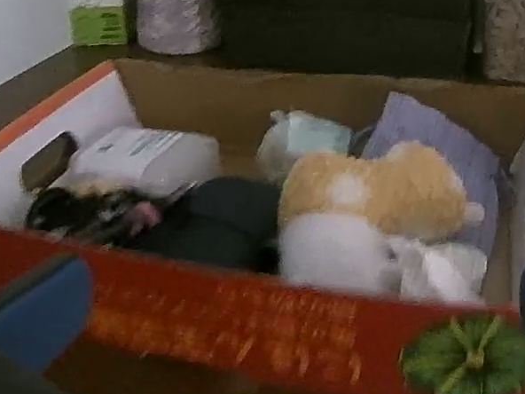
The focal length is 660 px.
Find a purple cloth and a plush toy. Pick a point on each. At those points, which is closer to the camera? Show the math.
Purple cloth: pixel (406, 118), depth ≈ 42.5 cm
Plush toy: pixel (338, 214), depth ≈ 33.1 cm
Depths: 33.1 < 42.5
Closer to the camera: plush toy
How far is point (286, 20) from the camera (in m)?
0.678
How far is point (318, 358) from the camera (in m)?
0.270
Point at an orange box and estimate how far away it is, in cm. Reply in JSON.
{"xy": [269, 330], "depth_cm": 27.0}
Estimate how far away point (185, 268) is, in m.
0.266
